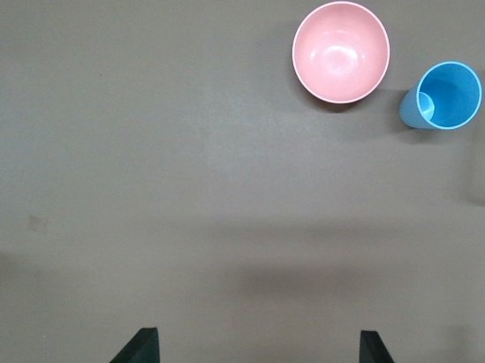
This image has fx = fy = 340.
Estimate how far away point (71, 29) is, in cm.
51.3
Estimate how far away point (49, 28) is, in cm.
51.2
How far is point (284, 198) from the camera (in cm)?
54.7
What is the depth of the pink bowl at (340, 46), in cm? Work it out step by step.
Physical size: about 13.3 cm
Edges: (292, 52), (389, 52)
Apparent size = 389 - 292 = 97 px
Depth = focal length * physical size / apparent size = 340 * 13.3 / 97 = 46.6 cm
